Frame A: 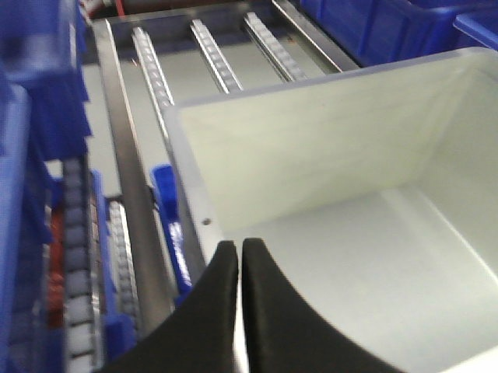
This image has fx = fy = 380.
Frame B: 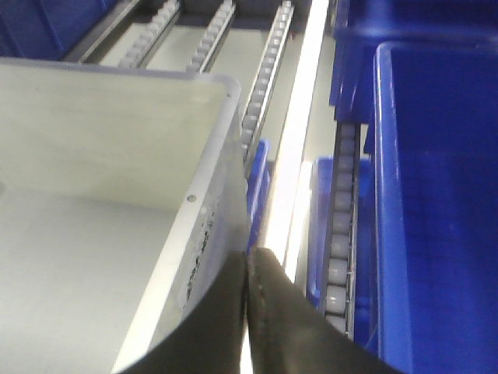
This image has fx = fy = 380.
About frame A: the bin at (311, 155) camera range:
18.3 in
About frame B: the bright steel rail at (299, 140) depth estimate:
24.4 in
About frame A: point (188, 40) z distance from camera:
41.4 in
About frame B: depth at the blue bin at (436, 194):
21.2 in
